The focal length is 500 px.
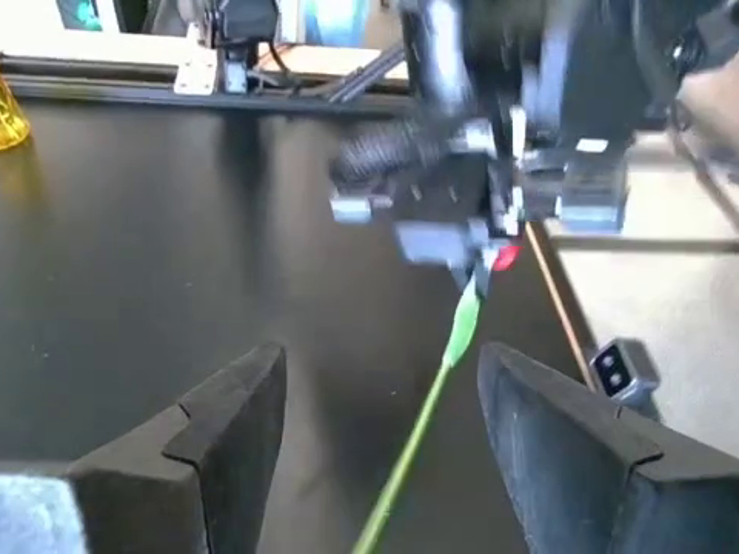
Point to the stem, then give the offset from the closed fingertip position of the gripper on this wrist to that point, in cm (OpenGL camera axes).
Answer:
(421, 423), offset (4.0, -10.7, -32.2)

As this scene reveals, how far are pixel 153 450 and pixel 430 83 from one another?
25.3 cm

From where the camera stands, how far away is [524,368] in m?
0.091

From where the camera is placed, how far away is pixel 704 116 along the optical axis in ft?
8.185

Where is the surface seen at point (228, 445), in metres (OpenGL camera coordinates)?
(-0.018, -0.022, -0.064)

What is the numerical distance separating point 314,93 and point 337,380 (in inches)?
16.87

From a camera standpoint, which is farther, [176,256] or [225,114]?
[225,114]

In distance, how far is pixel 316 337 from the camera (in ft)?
1.540

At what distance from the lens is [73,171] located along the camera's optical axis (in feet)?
1.833

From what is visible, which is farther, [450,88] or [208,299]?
[208,299]

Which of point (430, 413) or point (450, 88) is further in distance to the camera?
point (430, 413)

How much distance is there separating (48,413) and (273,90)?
1.632ft

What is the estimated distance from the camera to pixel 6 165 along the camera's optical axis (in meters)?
0.550

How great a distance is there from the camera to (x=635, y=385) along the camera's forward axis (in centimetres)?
43.4

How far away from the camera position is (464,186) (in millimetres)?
270

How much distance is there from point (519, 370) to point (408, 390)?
370mm

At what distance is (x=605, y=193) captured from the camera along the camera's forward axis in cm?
27.4

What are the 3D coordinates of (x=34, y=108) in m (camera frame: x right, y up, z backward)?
(-0.433, 0.218, -0.619)
